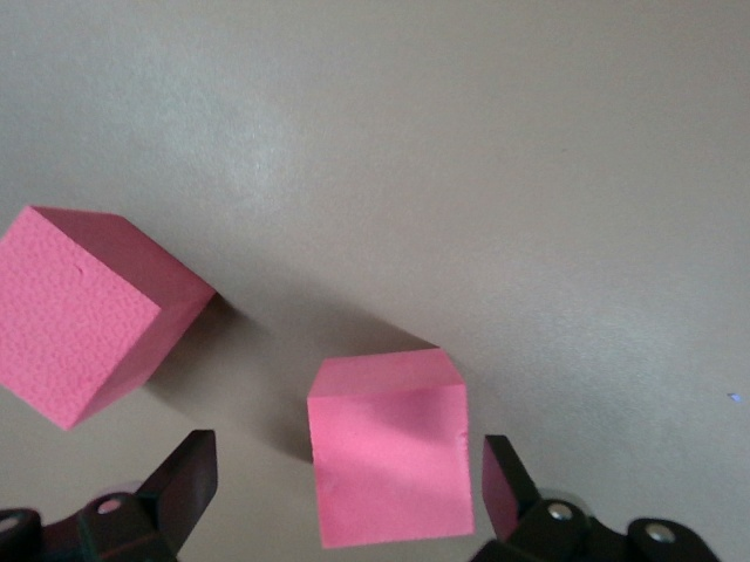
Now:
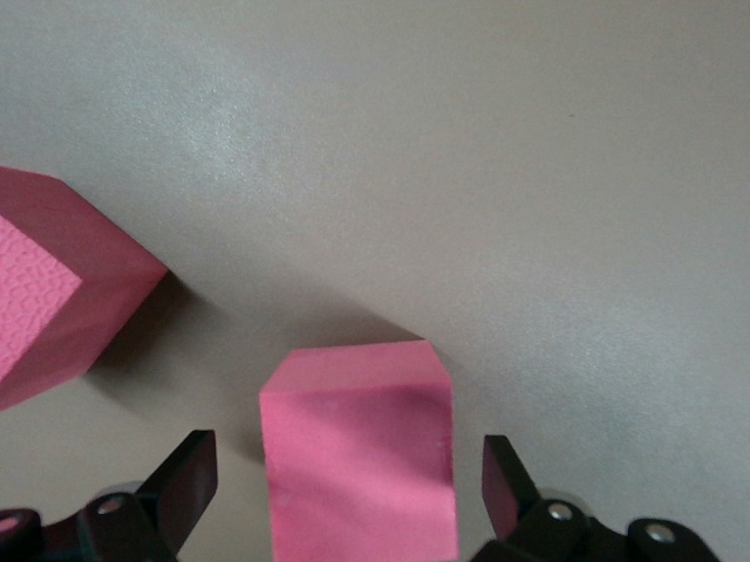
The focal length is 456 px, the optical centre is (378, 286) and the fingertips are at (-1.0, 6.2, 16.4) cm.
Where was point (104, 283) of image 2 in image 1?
[172, 308]
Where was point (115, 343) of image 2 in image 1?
[170, 356]
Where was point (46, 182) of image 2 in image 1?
[114, 220]
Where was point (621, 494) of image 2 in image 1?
[615, 480]
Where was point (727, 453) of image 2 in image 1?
[707, 442]
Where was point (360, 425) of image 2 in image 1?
[389, 423]
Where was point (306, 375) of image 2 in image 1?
[342, 381]
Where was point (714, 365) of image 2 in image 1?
[694, 365]
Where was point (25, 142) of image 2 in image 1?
[92, 185]
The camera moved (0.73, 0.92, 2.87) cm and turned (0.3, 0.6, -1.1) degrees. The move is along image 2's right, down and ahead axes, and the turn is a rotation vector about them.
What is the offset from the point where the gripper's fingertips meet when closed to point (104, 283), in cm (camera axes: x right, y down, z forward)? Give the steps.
Match in image 1: (172, 308)
Lens distortion: small
Without the rotation = (172, 308) rotated by (-0.3, -0.6, 1.1) degrees = (166, 306)
Parallax in x = 166 - 104 = 62 px
Pixels from centre = 166 - 378 = -212 px
Depth = (focal length * move right - pixels from centre * move ahead) / parallax = (456 * 0.73 - (-212) * 2.87) / 62 = (332.88 - (-608.44)) / 62 = 941.32 / 62 = 15.2 cm
Right of the camera = (x - centre x) * depth / focal length = (104 - 378) * 15.2 / 456 = -9.1 cm
Down from the camera = (y - centre y) * depth / focal length = (283 - 286) * 15.2 / 456 = -0.1 cm
Offset = (right, down, depth) - fingertips = (-9.1, -0.1, 15.2) - (-1.0, 6.2, 16.4) = (-8.1, -6.3, -1.2) cm
Would the fingertips close on that exact spot? no
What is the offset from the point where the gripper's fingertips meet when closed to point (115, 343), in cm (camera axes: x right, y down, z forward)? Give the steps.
Match in image 1: (170, 356)
Lens distortion: small
Without the rotation = (170, 356) rotated by (-0.3, -0.6, 1.1) degrees = (163, 355)
Parallax in x = 163 - 115 = 48 px
Pixels from centre = 163 - 378 = -215 px
Depth = (focal length * move right - pixels from centre * move ahead) / parallax = (456 * 0.73 - (-215) * 2.87) / 48 = (332.88 - (-617.05)) / 48 = 949.93 / 48 = 19.8 cm
Right of the camera ~ -11.6 cm
Down from the camera ~ 2.5 cm
Offset = (right, down, depth) - fingertips = (-11.6, 2.5, 19.8) - (-1.0, 6.2, 16.4) = (-10.6, -3.7, 3.4) cm
Would the fingertips close on that exact spot? no
